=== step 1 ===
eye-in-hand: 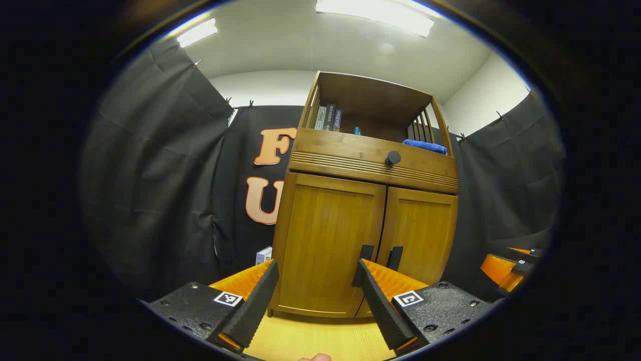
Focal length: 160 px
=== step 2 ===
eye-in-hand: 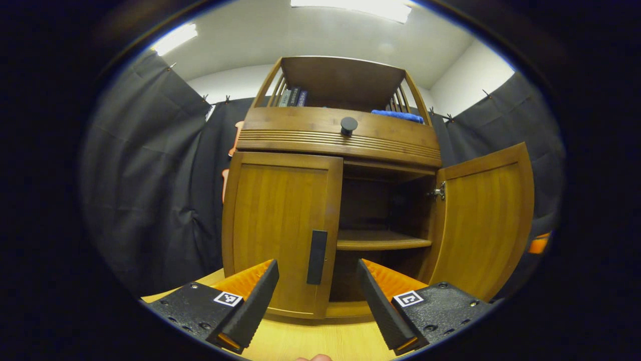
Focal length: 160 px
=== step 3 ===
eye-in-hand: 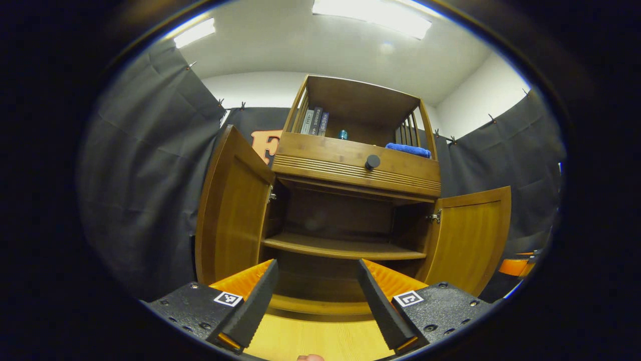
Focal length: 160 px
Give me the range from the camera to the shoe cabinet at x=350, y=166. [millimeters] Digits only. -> 448
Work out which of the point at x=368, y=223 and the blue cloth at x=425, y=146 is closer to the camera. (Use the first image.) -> point at x=368, y=223
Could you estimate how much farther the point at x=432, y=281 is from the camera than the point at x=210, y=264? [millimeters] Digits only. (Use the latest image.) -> 160
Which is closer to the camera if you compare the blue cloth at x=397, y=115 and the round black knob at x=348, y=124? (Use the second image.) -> round black knob
